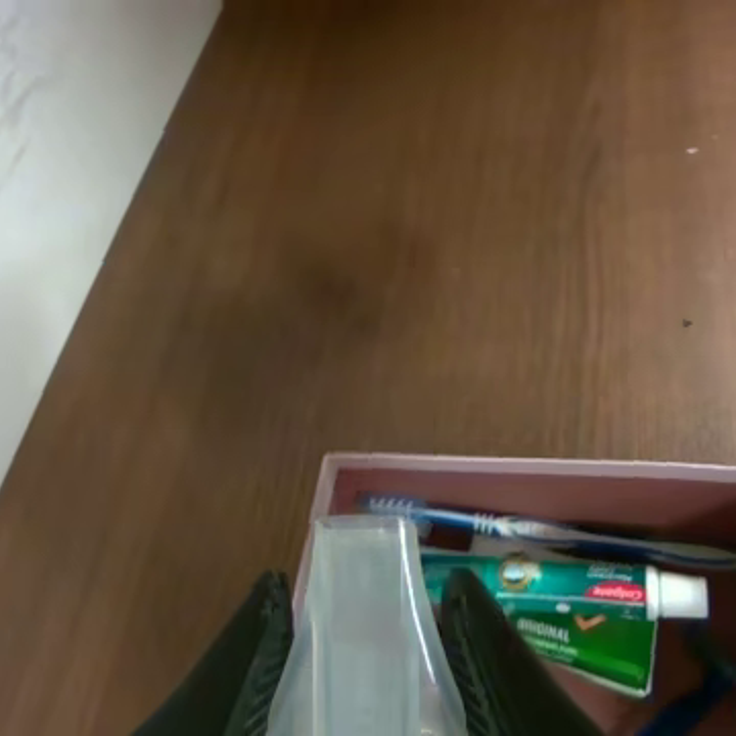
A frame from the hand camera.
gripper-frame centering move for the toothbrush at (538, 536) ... 8.1 cm to the right, 14.5 cm down.
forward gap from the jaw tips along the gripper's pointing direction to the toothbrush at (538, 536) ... 18.6 cm.
